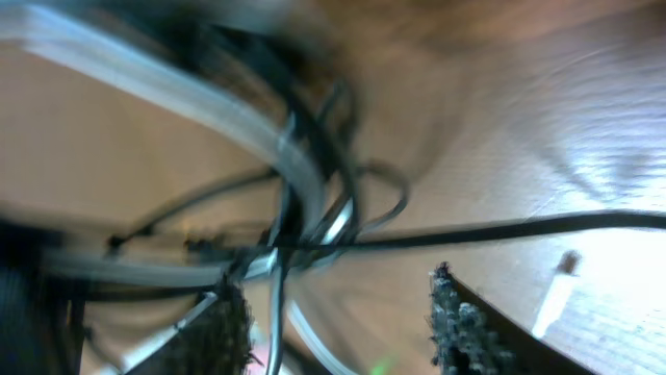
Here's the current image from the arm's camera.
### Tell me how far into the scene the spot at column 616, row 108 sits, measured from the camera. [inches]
4.7 in

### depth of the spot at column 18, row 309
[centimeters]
9.1 cm

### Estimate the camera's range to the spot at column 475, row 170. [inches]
6.8 in

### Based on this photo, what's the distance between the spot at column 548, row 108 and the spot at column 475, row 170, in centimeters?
4.6 cm

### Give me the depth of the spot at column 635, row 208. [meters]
0.129 m

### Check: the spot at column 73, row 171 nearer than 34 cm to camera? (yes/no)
No

